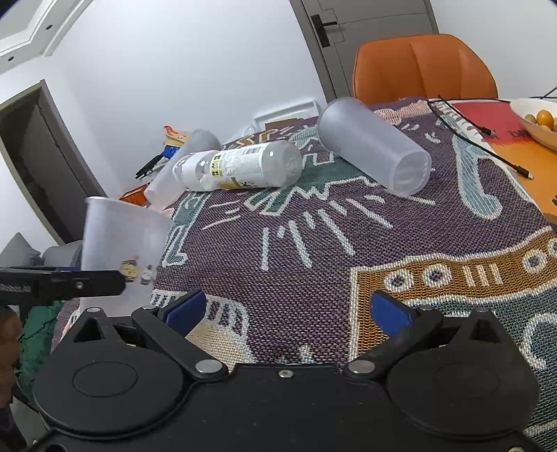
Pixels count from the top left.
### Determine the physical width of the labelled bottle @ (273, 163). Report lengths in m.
0.055 meters or so.

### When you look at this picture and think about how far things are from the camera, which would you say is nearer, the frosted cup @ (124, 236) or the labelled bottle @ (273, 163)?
Going with the frosted cup.

